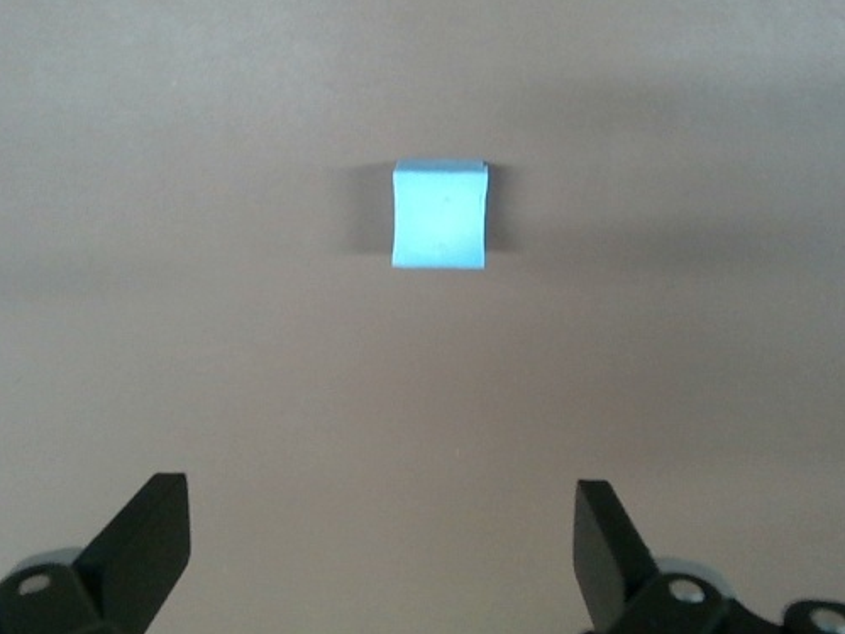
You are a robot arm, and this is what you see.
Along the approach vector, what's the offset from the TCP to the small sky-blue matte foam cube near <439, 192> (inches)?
10.0
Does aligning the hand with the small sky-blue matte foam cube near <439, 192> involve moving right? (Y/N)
Y
